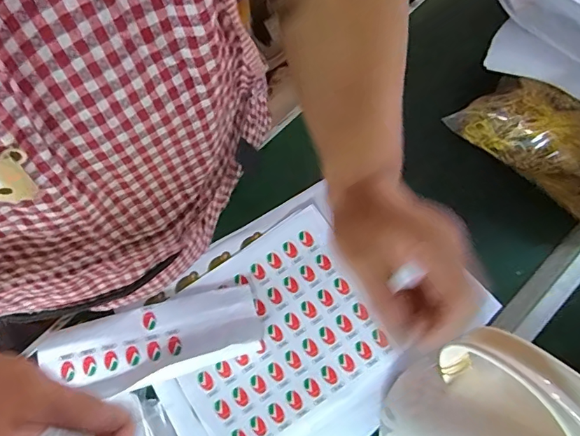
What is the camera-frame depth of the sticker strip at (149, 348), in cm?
48.6
